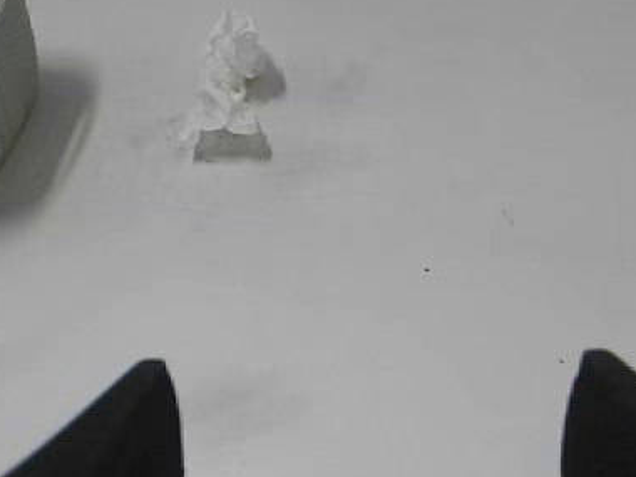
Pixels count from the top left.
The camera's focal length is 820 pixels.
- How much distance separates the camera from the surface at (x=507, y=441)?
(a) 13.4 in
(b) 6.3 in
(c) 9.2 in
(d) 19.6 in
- a
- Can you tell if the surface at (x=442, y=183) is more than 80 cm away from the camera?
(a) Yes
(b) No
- b
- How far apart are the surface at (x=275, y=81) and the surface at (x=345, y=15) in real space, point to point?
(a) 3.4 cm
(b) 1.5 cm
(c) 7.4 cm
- c
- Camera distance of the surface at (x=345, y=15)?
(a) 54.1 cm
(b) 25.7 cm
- a
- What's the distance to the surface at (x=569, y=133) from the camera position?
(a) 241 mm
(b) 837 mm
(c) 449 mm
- c
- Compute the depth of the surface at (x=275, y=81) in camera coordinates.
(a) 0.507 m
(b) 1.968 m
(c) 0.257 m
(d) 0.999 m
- a
